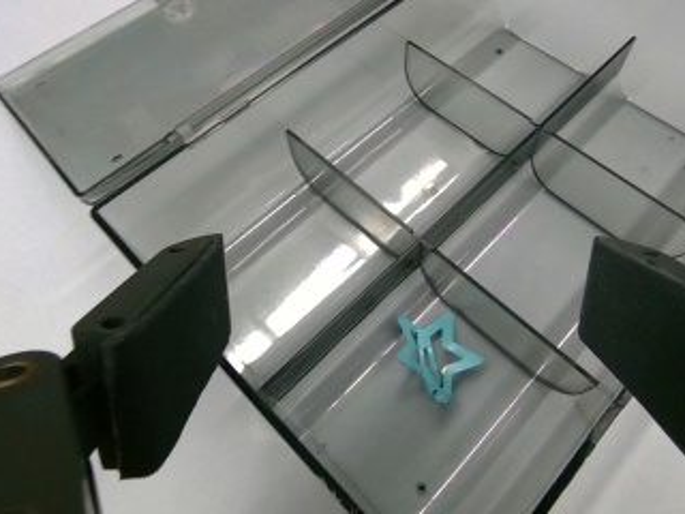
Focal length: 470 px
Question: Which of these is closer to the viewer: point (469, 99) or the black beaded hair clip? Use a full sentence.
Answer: I'd need a view that shows the black beaded hair clip, and this one doesn't.

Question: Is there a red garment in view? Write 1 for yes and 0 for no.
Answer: 0

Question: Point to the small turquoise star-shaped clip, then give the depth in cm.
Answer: (437, 356), 14.3 centimeters

